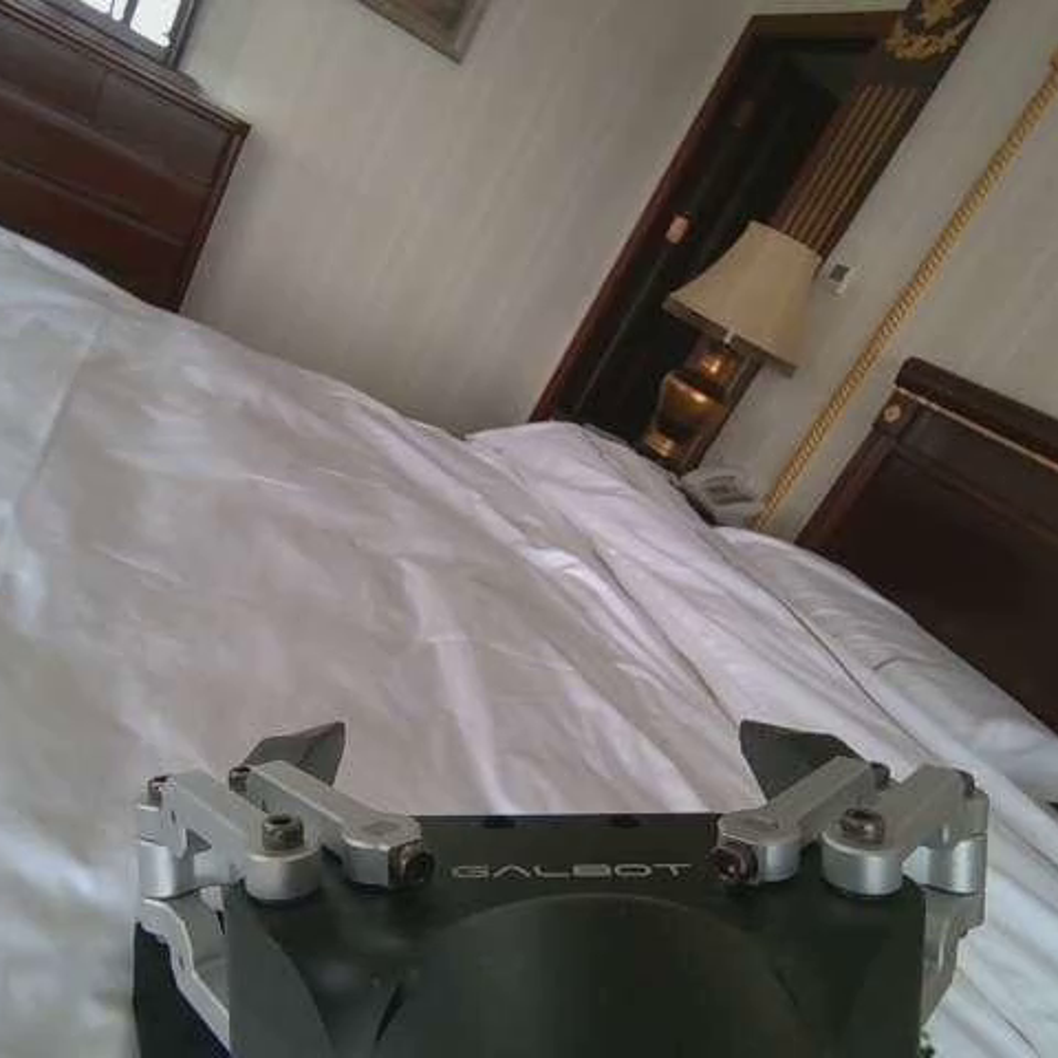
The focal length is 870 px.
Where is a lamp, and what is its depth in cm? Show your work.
Pixel: (730, 309)
Endpoints: (659, 400), (814, 252)
Size in the image = √((814 - 659)² + (400 - 252)²) = 214 px
Real size ≈ 58.0 cm
Distance = focal length · real size / size in the image = 870 · 58.0 / 214 = 235.8 cm
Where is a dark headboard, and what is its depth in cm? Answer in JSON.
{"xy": [1045, 554], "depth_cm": 177.7}
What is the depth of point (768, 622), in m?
1.177
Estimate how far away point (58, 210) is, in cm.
254.1
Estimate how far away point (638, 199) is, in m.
3.579
